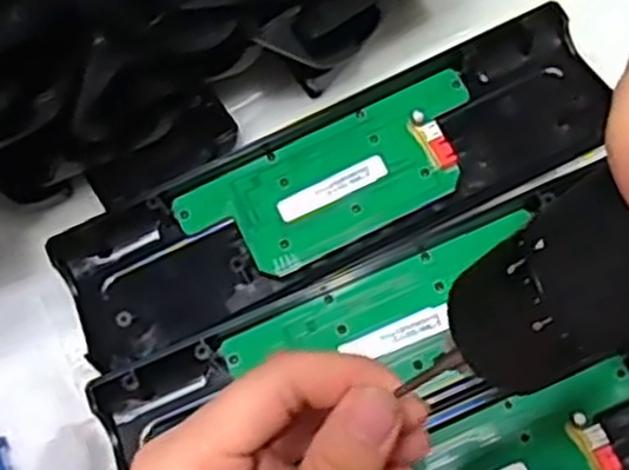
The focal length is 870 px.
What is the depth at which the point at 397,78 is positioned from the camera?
395 millimetres

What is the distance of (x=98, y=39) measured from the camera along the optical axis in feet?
1.061

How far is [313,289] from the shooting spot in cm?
36.8

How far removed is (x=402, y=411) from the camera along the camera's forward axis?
0.783ft

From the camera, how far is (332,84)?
0.408m

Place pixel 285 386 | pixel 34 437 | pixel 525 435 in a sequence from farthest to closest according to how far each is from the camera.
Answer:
pixel 34 437, pixel 525 435, pixel 285 386

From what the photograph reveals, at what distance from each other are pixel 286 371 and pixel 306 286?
0.421 feet

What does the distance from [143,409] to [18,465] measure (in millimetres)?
53

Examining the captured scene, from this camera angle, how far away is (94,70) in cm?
33.8

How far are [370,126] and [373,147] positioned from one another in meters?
0.010

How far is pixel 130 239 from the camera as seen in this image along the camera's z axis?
1.276 feet

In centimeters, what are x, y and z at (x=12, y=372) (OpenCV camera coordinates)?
(-12.7, 5.8, 37.6)

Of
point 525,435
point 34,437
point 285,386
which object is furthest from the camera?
point 34,437

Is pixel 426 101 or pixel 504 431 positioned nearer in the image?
pixel 504 431

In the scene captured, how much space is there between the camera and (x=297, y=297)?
0.368 m

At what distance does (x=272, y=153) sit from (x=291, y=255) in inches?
1.92

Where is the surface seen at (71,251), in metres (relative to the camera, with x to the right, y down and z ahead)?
(-0.103, 0.007, 0.379)

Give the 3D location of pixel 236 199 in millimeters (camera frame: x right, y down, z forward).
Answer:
(-34, -15, 383)

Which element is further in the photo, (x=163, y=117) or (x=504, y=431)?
(x=163, y=117)

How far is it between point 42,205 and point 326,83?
14.3cm

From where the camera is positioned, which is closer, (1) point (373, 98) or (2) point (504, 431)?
(2) point (504, 431)

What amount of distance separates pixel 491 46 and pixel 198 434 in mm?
221

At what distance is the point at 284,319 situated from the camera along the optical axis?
36.2 centimetres
